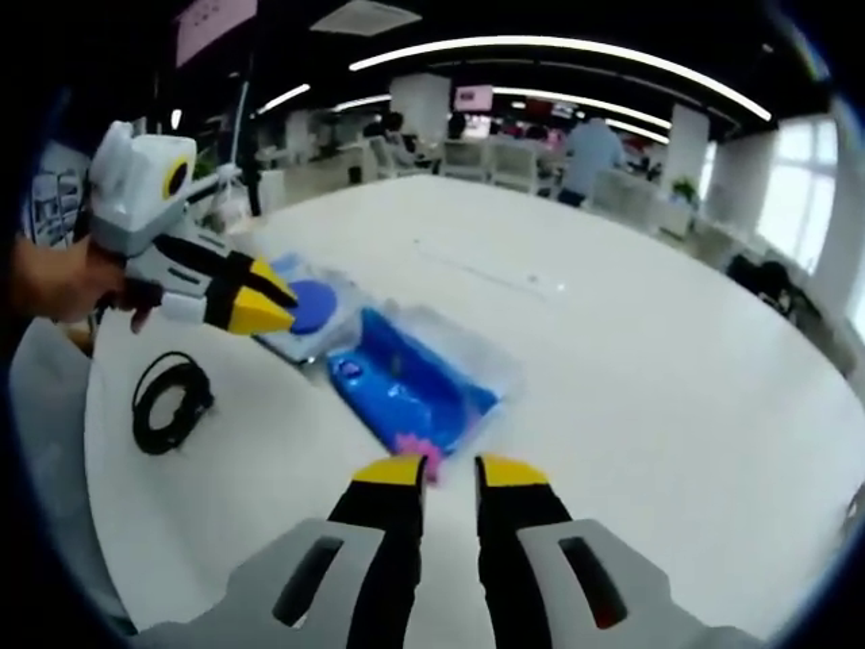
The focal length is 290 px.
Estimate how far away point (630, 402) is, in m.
0.216
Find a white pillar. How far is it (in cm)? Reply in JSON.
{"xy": [419, 95], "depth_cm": 385.2}
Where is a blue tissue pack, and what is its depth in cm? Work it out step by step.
Pixel: (403, 391)
Opposite edges: (373, 434), (432, 351)
Apparent size = sqrt((432 - 373)^2 + (434 - 351)^2) = 102 px
True size: about 7.2 cm
Depth = focal length * true size / apparent size = 290 * 7.2 / 102 = 20.5 cm
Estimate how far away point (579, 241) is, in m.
0.522
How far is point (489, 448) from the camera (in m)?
0.186
